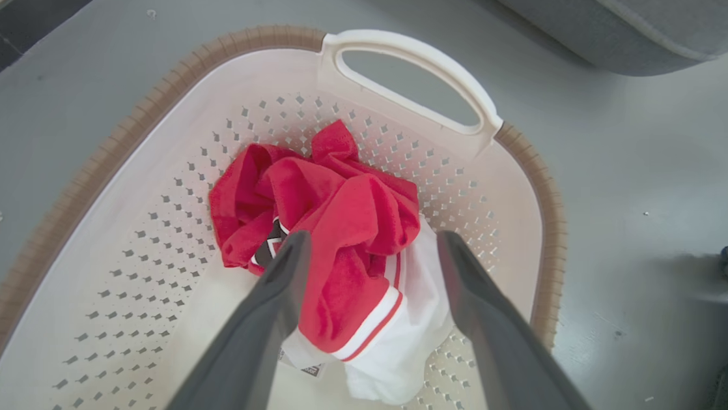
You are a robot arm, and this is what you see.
Question: In this picture, how far from the camera is the spot at pixel (594, 370)? Roughly is fine. Say it as you would aloud.
Answer: Twenty-nine centimetres.

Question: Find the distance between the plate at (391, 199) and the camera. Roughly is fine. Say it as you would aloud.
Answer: Not in view.

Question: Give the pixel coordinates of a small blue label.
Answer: No small blue label in this image.

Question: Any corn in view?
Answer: No.

Question: Camera-to-basket at (547, 231) range? Roughly is fine. Say it as you would aloud.
Answer: Seventeen centimetres.

Question: what is distance of the spot at pixel (126, 74) to the camera
Roughly is fine. Say it as you would aloud.
Answer: Thirty-three centimetres.

